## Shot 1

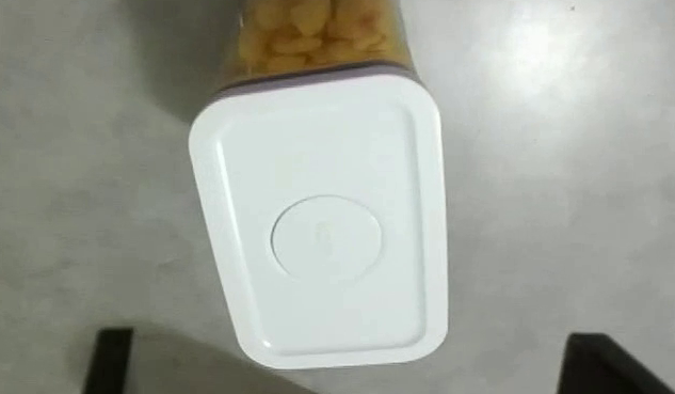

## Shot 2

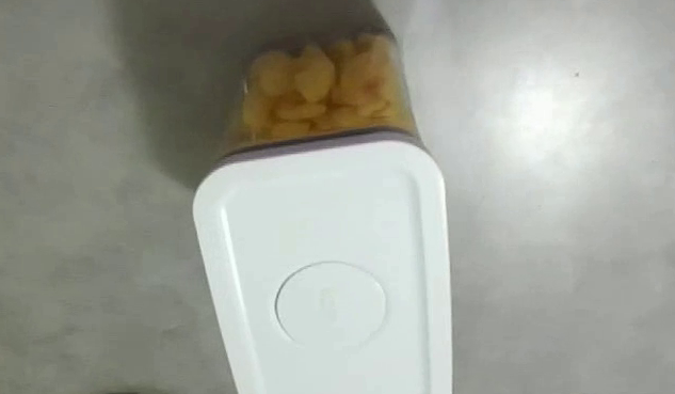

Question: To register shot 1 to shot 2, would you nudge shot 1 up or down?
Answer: Down.

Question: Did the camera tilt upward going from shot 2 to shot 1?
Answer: No.

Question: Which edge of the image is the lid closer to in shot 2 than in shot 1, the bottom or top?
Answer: Bottom.

